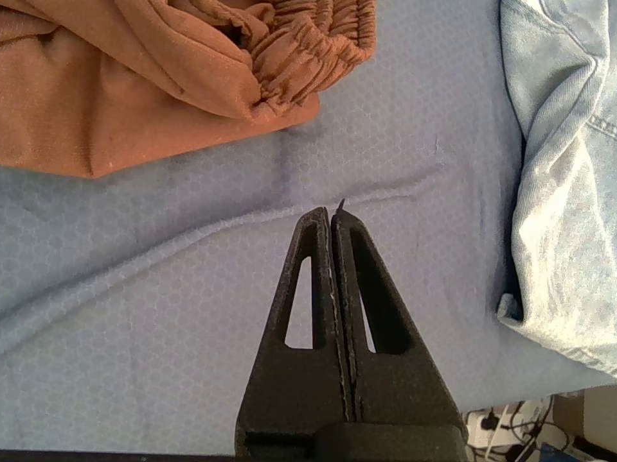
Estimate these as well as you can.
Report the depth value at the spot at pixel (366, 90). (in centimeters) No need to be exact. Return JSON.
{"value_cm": 29}
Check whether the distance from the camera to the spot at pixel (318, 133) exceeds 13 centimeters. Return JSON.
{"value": true}
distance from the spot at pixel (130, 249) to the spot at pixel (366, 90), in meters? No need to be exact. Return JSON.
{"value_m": 0.19}
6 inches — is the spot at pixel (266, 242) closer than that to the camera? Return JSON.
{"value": false}
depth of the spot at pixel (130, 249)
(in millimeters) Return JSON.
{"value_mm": 231}
